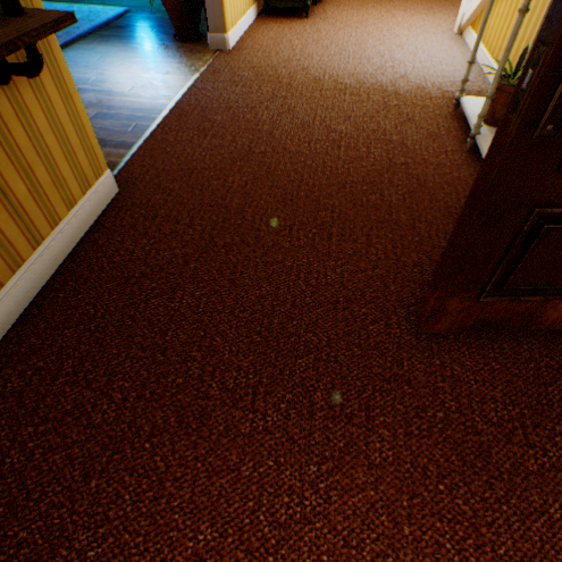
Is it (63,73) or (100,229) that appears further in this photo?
(100,229)

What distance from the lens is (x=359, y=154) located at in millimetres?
2877

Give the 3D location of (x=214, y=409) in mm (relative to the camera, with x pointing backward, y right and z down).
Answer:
(-1471, -269, 525)

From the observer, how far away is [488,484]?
1.25 m

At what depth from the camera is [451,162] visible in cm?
279

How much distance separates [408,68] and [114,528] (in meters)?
4.89

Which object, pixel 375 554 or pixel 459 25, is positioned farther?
pixel 459 25

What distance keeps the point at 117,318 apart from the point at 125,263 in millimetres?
382

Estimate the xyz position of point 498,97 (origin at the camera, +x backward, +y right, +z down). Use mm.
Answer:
(-2778, 1686, -1409)

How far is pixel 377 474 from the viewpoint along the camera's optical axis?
4.21 feet

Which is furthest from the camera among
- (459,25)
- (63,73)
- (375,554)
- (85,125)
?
(459,25)

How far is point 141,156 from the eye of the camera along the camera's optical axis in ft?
9.40

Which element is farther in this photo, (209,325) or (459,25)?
(459,25)

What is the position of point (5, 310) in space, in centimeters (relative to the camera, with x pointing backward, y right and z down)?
(-173, -126, 14)

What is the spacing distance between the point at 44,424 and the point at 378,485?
1.30 metres

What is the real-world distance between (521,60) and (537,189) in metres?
2.34

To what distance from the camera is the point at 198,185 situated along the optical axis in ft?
8.49

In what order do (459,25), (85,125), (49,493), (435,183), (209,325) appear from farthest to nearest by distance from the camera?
(459,25) → (435,183) → (85,125) → (209,325) → (49,493)

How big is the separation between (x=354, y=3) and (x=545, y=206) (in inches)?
271

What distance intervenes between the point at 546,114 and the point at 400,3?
7.15 metres

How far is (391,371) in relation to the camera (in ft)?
5.15

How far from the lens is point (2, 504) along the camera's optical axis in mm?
1257

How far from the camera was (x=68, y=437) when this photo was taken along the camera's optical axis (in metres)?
1.41
